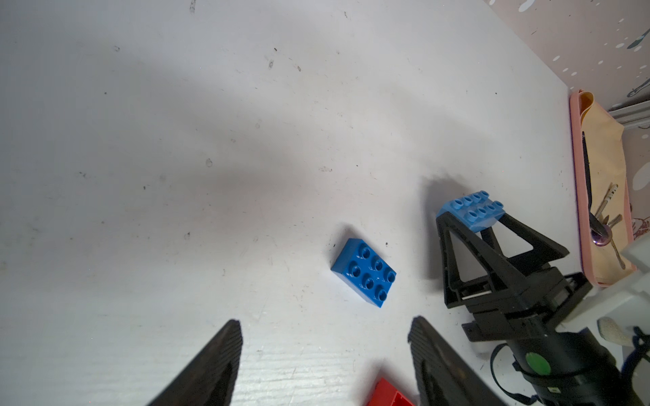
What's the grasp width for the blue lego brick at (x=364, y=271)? Approximately 1.3 inches.
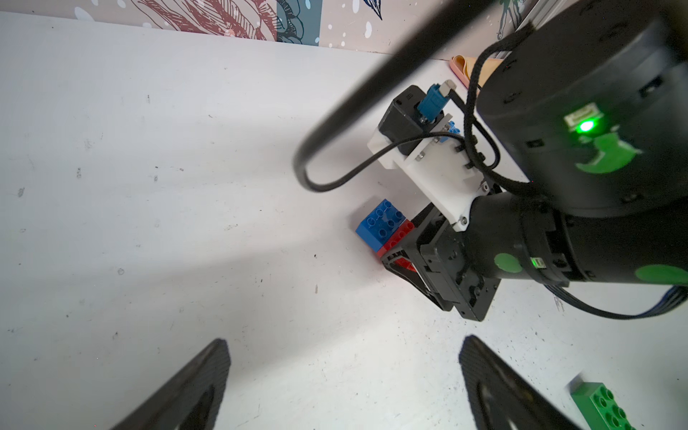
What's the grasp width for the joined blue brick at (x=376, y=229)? Approximately 1.3 inches.
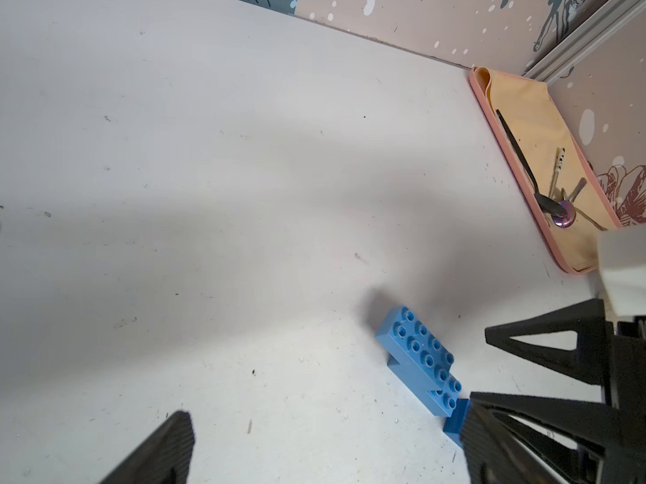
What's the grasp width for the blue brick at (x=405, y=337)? Approximately 1.4 inches.
